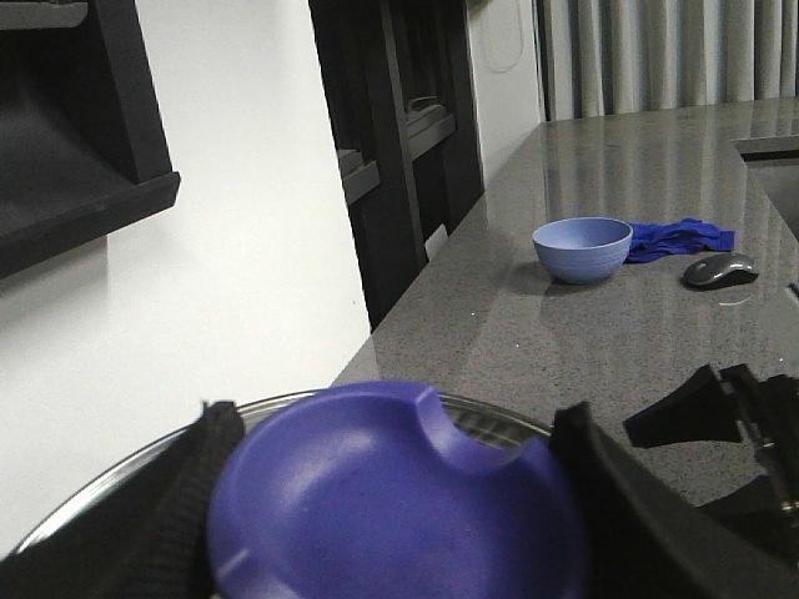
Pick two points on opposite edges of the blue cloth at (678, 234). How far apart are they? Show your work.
Physical span ≈ 5.5 cm
Endpoints: (678, 221), (680, 254)
Apparent span = √((680 − 678)² + (254 − 221)²) = 33 px
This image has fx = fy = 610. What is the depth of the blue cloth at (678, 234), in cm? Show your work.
Depth = focal length × physical span / apparent span = 610 × 5.5 / 33 = 101.7 cm
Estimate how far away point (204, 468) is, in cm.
8.8
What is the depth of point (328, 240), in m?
0.75
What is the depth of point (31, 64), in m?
0.37
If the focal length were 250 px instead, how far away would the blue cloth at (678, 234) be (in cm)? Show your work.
Depth = focal length × physical span / apparent span = 250 × 5.5 / 33 = 41.7 cm
